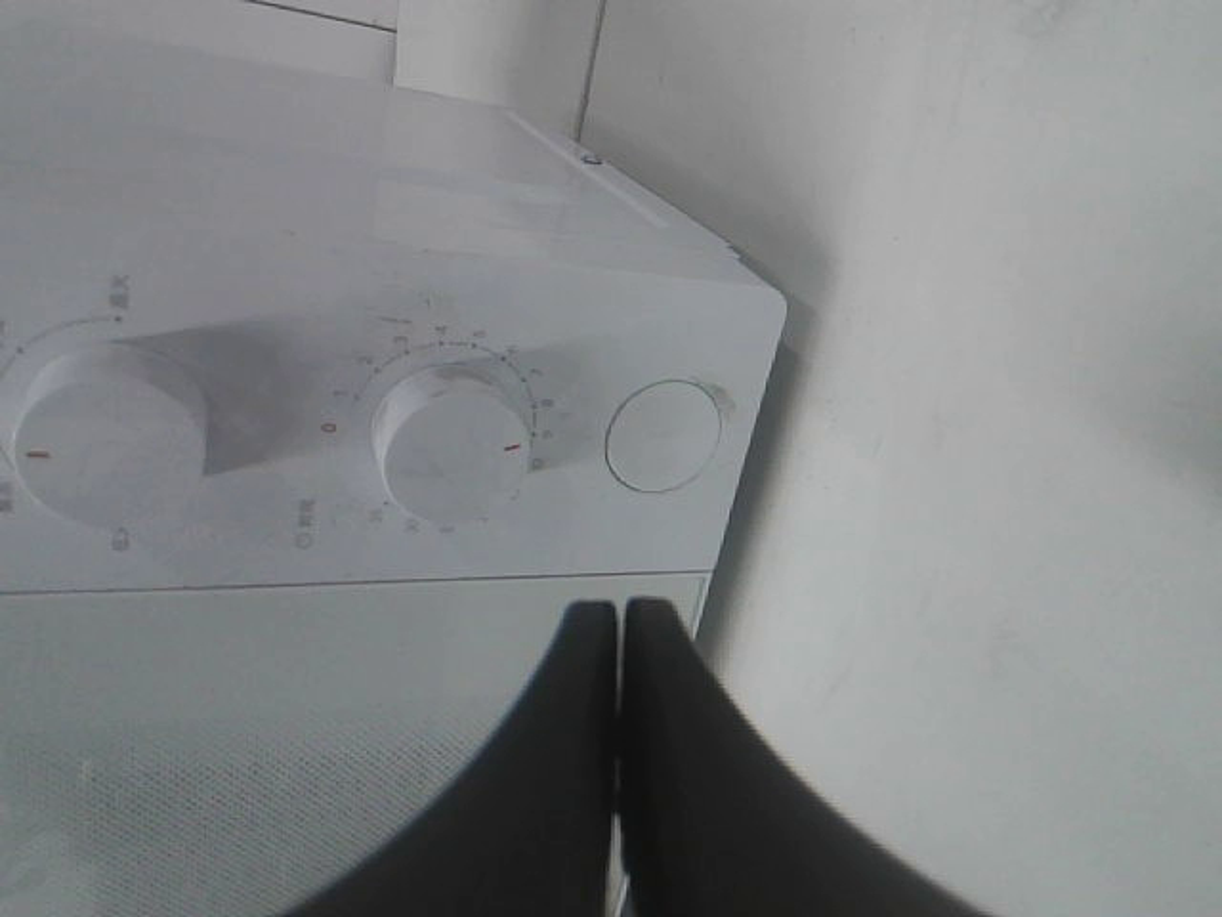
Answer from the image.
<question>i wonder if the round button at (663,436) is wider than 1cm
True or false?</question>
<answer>true</answer>
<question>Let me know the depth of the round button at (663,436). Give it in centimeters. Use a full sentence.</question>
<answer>The depth of the round button at (663,436) is 26.9cm.</answer>
